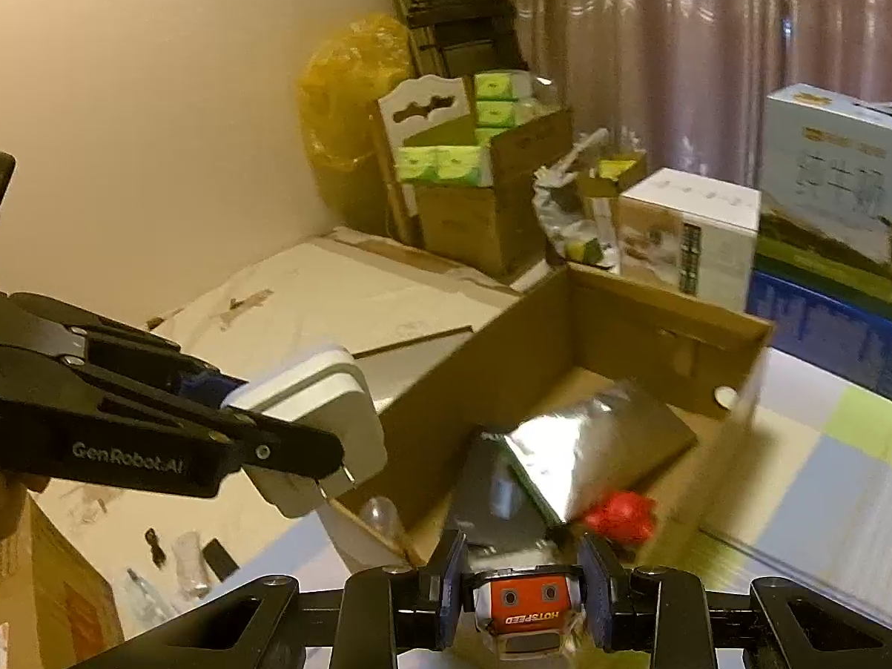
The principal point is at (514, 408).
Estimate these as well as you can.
(1) xyz of the foil pouch relative to the camera, in centimetres, axes x right, y down, z forward.
Solution: [5.2, 3.0, 43.1]
